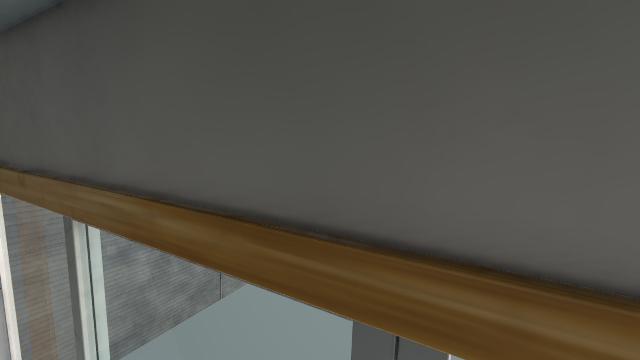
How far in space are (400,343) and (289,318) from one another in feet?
14.246

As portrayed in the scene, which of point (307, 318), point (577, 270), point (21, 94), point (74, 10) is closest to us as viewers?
point (577, 270)

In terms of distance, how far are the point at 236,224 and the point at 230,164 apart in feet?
0.195

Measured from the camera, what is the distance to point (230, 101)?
26.3 centimetres

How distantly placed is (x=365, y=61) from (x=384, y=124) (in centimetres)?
4.6

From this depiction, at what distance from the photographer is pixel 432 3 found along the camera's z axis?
0.564 feet

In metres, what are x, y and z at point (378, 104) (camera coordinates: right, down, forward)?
(0.041, -0.052, 0.195)

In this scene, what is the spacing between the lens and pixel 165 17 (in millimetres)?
296

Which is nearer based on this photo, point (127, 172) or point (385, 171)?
point (385, 171)

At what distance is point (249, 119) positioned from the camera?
25.4 cm

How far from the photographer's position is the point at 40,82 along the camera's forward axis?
1.546 ft

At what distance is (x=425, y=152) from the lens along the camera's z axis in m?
0.183

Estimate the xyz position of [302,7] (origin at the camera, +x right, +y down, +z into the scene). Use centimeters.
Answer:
(-1.3, -13.2, 21.6)

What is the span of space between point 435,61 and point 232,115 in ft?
0.585

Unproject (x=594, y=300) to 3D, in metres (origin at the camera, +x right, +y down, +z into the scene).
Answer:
(0.134, 0.059, 0.137)

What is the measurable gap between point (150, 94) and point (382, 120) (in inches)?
10.89

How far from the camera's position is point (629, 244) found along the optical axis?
14.0 cm

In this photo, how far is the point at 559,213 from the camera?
0.153 meters

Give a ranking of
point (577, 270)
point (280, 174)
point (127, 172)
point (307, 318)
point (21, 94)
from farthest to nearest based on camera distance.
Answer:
point (307, 318)
point (21, 94)
point (127, 172)
point (280, 174)
point (577, 270)

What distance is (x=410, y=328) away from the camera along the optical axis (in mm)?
183

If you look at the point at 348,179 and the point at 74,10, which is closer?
the point at 348,179

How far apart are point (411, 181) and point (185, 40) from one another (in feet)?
0.858

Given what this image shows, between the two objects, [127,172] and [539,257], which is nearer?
[539,257]
